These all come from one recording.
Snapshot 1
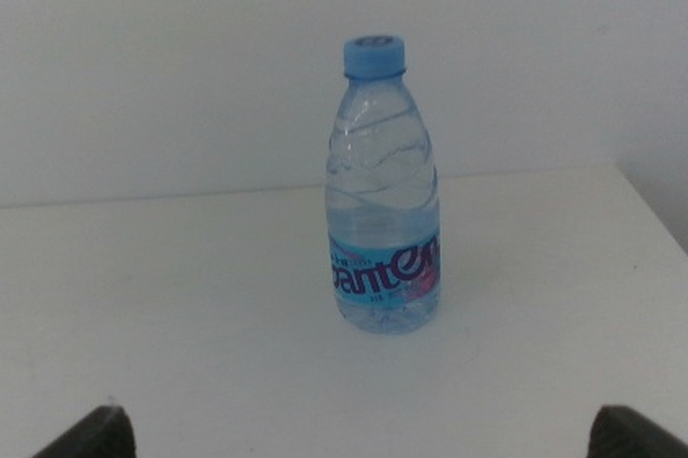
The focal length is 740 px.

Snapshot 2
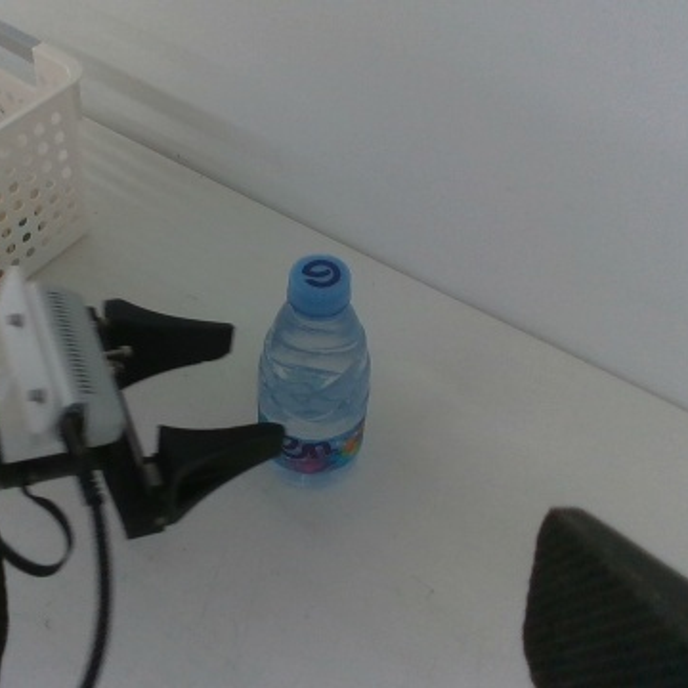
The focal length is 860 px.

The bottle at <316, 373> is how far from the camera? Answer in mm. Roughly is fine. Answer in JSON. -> {"value_mm": 458}
